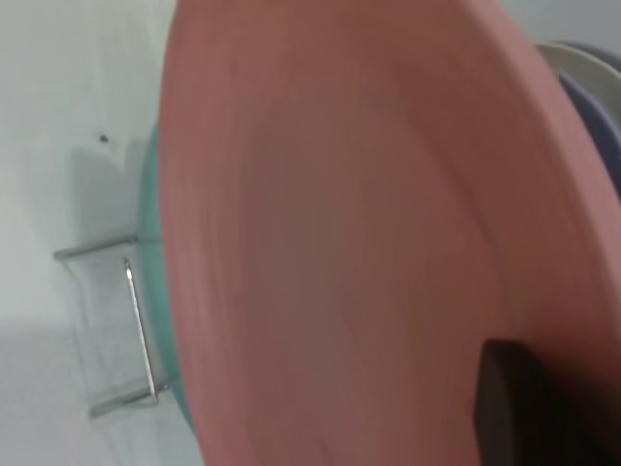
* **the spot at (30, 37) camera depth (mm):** 330
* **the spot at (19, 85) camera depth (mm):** 323
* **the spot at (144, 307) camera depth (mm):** 338
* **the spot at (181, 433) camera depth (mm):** 339
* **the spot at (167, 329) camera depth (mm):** 320
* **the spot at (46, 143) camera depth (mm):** 325
